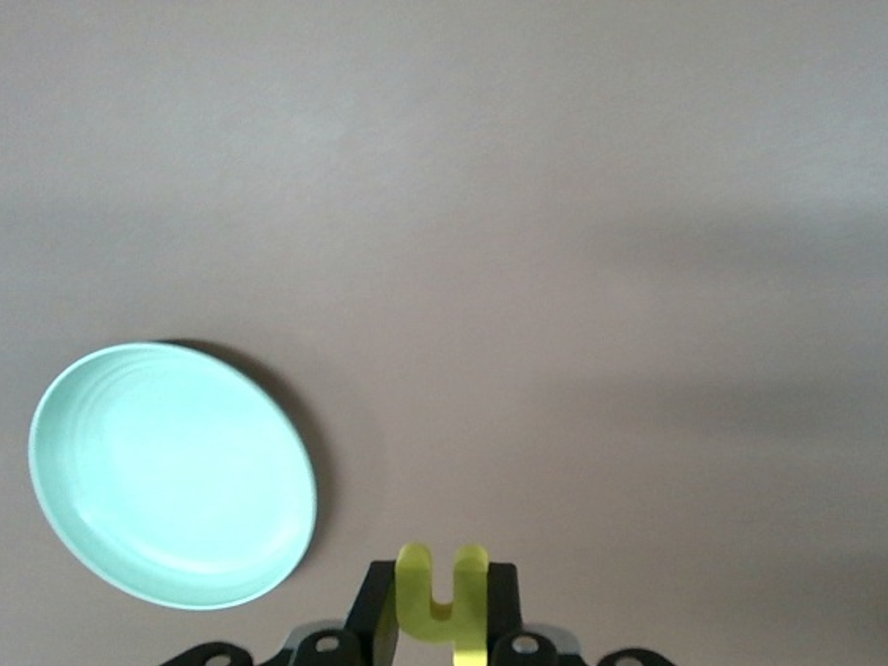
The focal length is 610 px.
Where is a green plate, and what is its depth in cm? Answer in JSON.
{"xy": [169, 475], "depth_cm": 43.4}
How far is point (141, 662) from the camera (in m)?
0.50
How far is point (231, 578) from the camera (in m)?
0.45
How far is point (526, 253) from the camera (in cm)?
37.1
